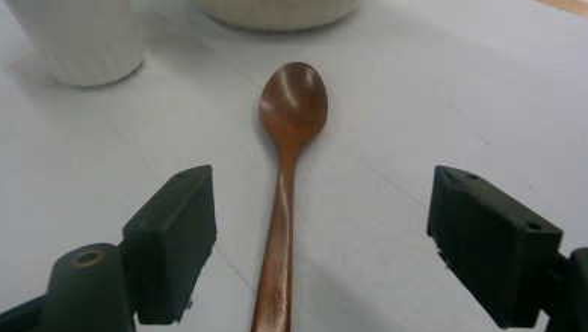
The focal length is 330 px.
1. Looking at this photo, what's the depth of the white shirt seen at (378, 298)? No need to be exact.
The camera can't see the white shirt from here.
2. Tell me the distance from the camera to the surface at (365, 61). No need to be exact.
Roughly 25 centimeters from the viewpoint.
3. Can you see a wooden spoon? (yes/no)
yes
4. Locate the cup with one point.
(77, 33)
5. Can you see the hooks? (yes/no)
no
